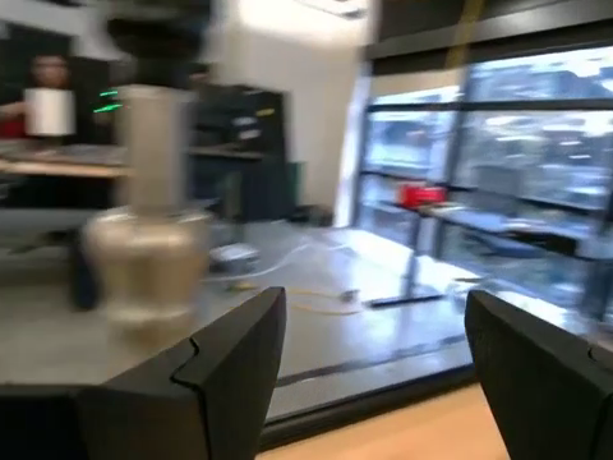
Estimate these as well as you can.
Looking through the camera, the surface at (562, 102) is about 324.8 centimeters away.
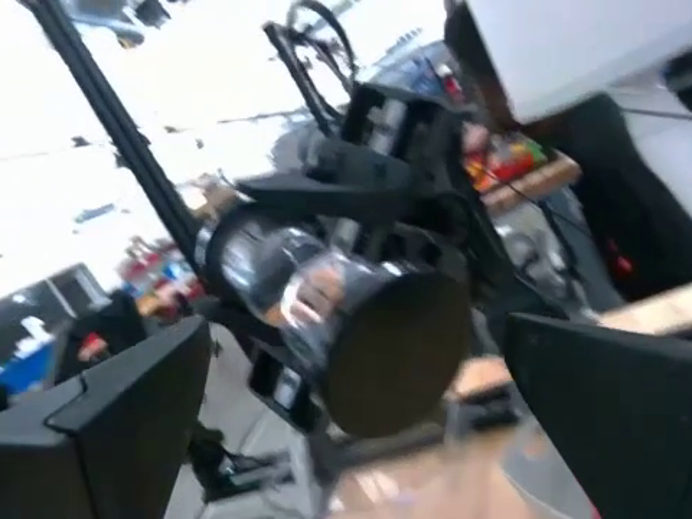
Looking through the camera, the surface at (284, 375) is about 26.7 centimeters away.
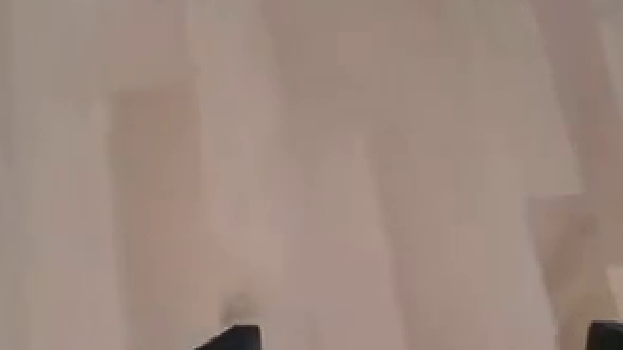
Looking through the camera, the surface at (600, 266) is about 40.7 centimeters away.
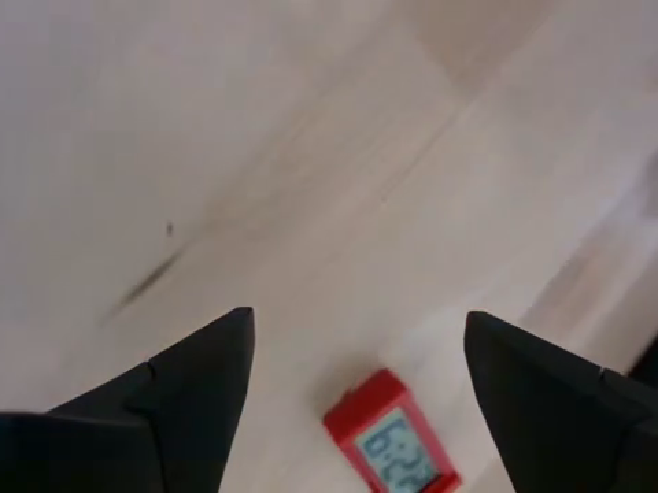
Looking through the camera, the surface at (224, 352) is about 8.1 centimeters away.
